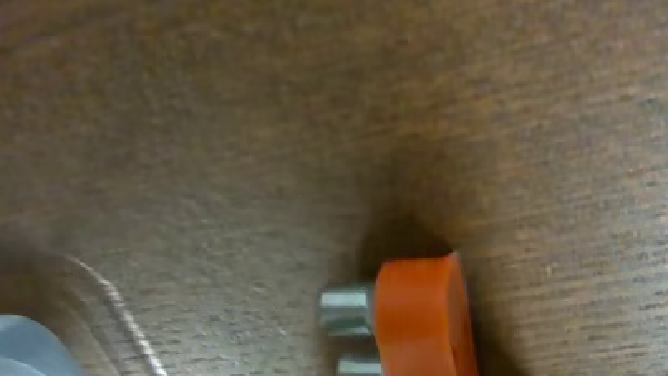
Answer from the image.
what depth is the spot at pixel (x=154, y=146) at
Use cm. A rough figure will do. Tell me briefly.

In camera coordinates, the spot at pixel (x=154, y=146) has a depth of 9cm.

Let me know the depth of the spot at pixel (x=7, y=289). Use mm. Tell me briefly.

Along the camera's viewing axis, the spot at pixel (x=7, y=289) is 116mm out.

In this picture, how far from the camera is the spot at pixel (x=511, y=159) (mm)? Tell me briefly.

The depth of the spot at pixel (x=511, y=159) is 78mm.

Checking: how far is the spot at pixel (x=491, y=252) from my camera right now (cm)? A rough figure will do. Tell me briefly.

Seen from the camera, the spot at pixel (x=491, y=252) lies at a depth of 8cm.

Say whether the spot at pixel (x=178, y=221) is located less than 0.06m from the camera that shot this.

no

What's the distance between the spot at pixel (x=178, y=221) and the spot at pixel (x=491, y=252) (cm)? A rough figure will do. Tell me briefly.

Straight-line distance, the spot at pixel (x=178, y=221) to the spot at pixel (x=491, y=252): 5cm.

